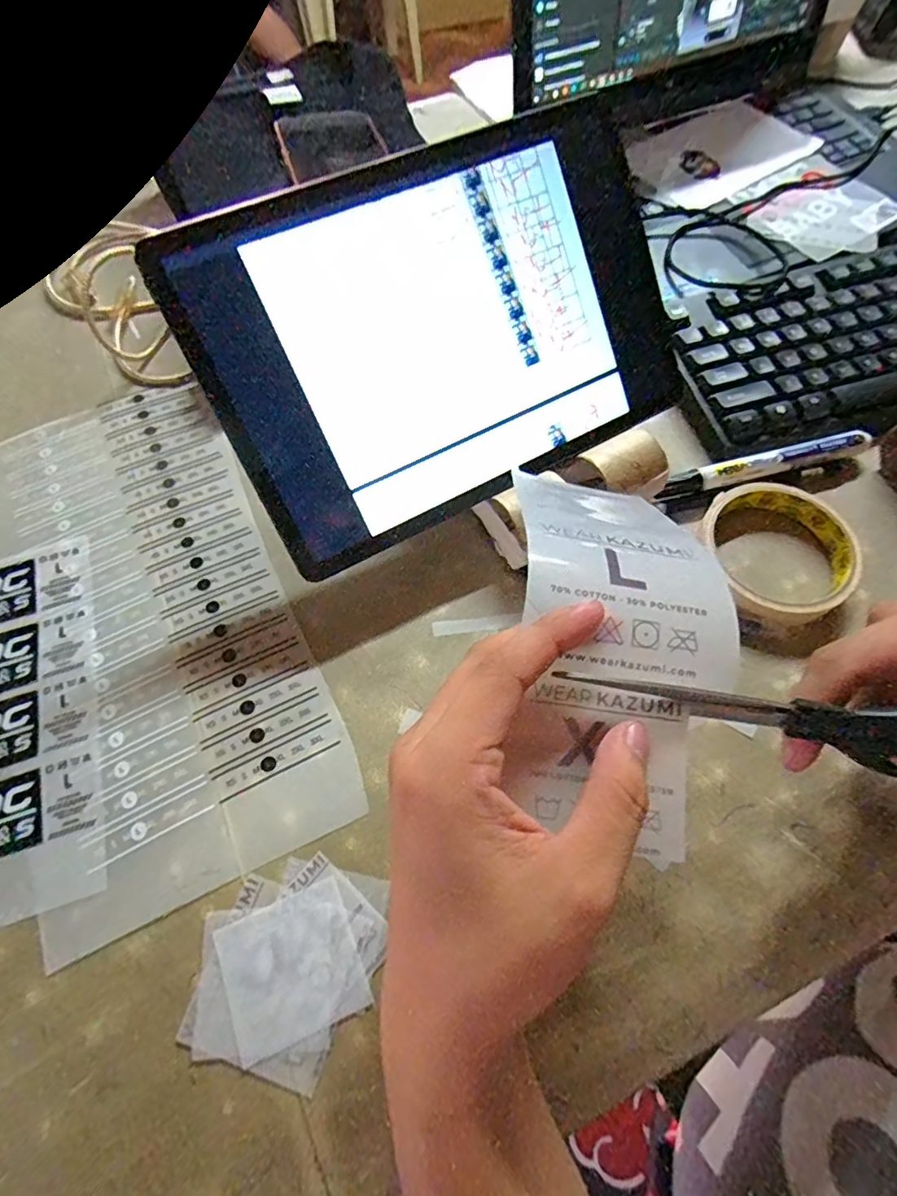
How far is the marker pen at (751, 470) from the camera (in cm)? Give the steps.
Opposite edges: (661, 491), (873, 439)
Physical size across the view ≈ 13.8 cm
Size in the image = √((873 − 661)² + (491 − 439)²) = 218 px
Focal length ≈ 550 px
Distance = focal length × physical size / size in the image = 550 × 13.8 / 218 = 34.8 cm
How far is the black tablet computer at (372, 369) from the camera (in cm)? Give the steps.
Opposite edges: (210, 407), (635, 193)
Physical size across the view ≈ 23.9 cm
Size in the image = √((635 − 210)² + (407 − 193)²) = 476 px
Distance = focal length × physical size / size in the image = 550 × 23.9 / 476 = 27.6 cm
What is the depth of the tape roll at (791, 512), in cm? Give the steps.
Opposite edges: (703, 543), (858, 543)
Physical size across the view ≈ 9.0 cm
Size in the image = 858 − 703 = 155 px
Distance = focal length × physical size / size in the image = 550 × 9.0 / 155 = 31.9 cm
